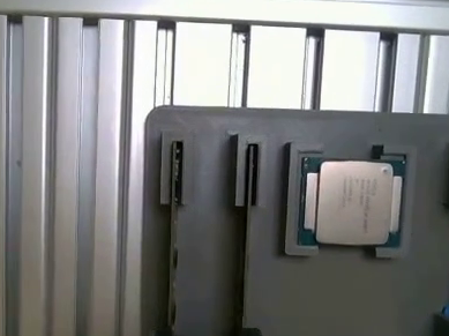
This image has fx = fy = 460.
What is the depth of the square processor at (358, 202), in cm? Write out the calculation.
Real size ≈ 5.0 cm
Endpoints: (301, 200), (399, 204)
Apparent size = sqrt((399 - 301)^2 + (204 - 200)^2) = 98 px
Distance = focal length * real size / apparent size = 460 * 5.0 / 98 = 23.5 cm
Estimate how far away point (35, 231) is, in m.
0.248
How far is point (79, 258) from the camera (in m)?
0.251
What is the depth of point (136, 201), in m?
0.246
